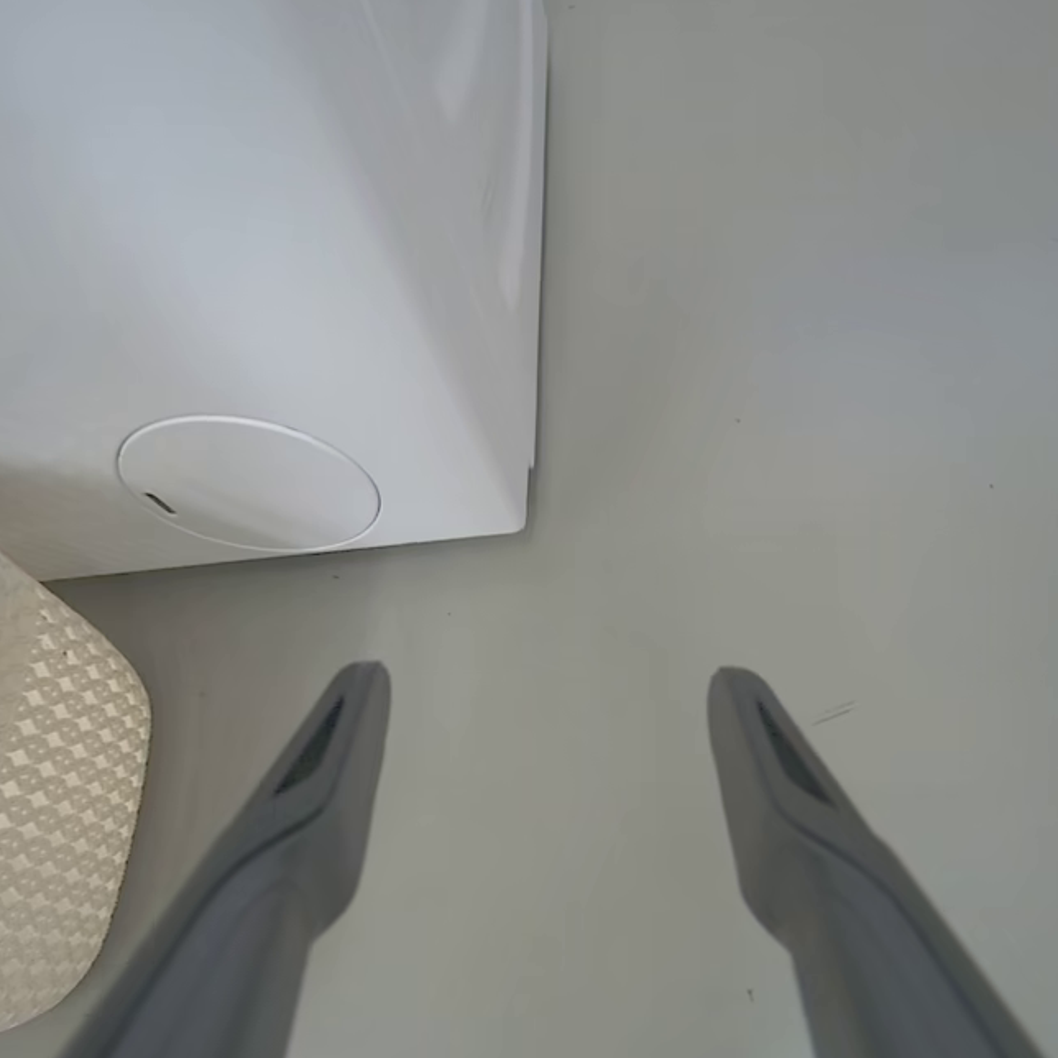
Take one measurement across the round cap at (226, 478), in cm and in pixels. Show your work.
Actual span ≈ 10.6 cm
Endpoints: (118, 453), (380, 515)
Span in pixels = √((380 − 118)² + (515 − 453)²) = 269 px
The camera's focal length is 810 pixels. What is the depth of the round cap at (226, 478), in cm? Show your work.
Depth = focal length × actual span ÷ span in pixels = 810 × 10.6 ÷ 269 = 31.9 cm
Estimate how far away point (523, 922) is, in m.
0.303
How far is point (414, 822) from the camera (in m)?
0.332
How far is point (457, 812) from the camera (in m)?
0.330
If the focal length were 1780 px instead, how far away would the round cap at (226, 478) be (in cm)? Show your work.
Depth = focal length × actual span ÷ span in pixels = 1780 × 10.6 ÷ 269 = 70.1 cm
